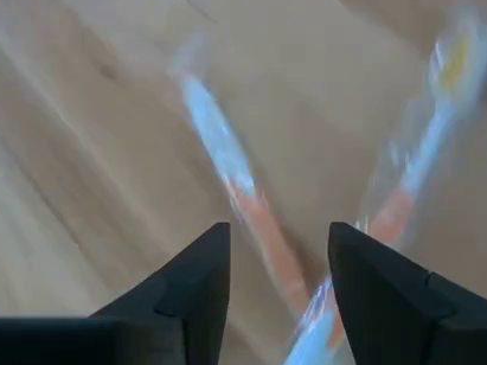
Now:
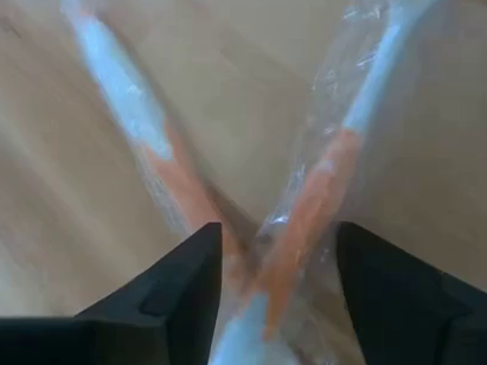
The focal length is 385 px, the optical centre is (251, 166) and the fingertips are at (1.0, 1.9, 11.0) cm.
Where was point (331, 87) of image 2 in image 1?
[393, 156]
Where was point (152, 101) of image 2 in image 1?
[238, 147]
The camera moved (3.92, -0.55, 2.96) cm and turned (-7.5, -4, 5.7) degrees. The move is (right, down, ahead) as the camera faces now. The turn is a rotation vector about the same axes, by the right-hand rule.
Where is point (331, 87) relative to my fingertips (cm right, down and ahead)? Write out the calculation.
Match in image 1: (393, 156)
Lens distortion: small
Corrected for the turn = (393, 156) rotated by (7.5, 4, -5.7) degrees = (422, 88)
Shift in x = 422 − 331 = 91 px
Pixels from centre = 422 − 251 = 171 px
Depth = (focal length × move right − pixels from centre × move ahead) / shift = (385 × 3.92 − 171 × 2.96) / 91 = (1509.2 − 506.16) / 91 = 1003.04 / 91 = 11.0 cm
Right of the camera = (x − centre x) × depth / focal length = (331 − 251) × 11.0 / 385 = 2.3 cm
Down from the camera = (y − centre y) × depth / focal length = (87 − 166) × 11.0 / 385 = -2.3 cm
Offset = (right, down, depth) − fingertips = (2.3, -2.3, 11.0) − (1.0, 1.9, 11.0) = (1.3, -4.2, 0.0) cm
Would closing now pinch that exact spot? no
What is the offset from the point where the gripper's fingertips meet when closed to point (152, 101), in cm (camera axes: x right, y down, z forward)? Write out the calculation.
Match in image 1: (238, 147)
Lens distortion: small
Corrected for the turn = (238, 147) rotated by (7.5, 4, -5.7) degrees = (261, 96)
Shift in x = 261 − 152 = 109 px
Pixels from centre = 261 − 251 = 10 px
Depth = (focal length × move right − pixels from centre × move ahead) / shift = (385 × 3.92 − 10 × 2.96) / 109 = (1509.2 − 29.6) / 109 = 1479.6 / 109 = 13.6 cm
Right of the camera = (x − centre x) × depth / focal length = (152 − 251) × 13.6 / 385 = -3.5 cm
Down from the camera = (y − centre y) × depth / focal length = (101 − 166) × 13.6 / 385 = -2.3 cm
Offset = (right, down, depth) − fingertips = (-3.5, -2.3, 13.6) − (1.0, 1.9, 11.0) = (-4.5, -4.2, 2.6) cm
Would closing now pinch that exact spot? no
